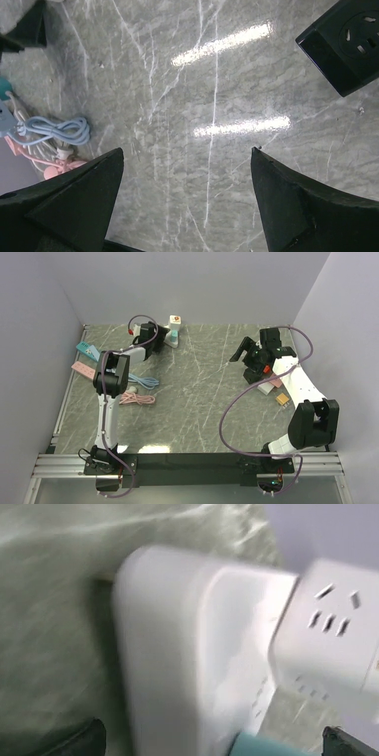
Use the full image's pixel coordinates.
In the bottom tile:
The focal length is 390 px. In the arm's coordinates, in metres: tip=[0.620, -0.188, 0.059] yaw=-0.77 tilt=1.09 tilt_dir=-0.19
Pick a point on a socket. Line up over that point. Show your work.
Socket: pixel (173, 685)
Going straight down, the gripper lands at: (211, 733)
Gap right in the image ≈ -0.014 m
Gap up in the image ≈ 0.024 m
Image right, in the arm's axes = (cos(yaw), sin(yaw)) = (cos(-0.77), sin(-0.77)) = (0.718, -0.696)
Image up, in the arm's axes = (-sin(yaw), cos(yaw)) = (0.696, 0.718)
Move = gap right × image right + gap up × image up = -0.014 × (0.718, -0.696) + 0.024 × (0.696, 0.718) = (0.007, 0.027) m
Target = tip + move = (0.620, -0.188) + (0.007, 0.027) = (0.627, -0.161) m
Distance to move = √(0.007² + 0.027²) = 0.028 m
Already lined up (within 0.02 m)? 0.028 ≥ 0.02, so no
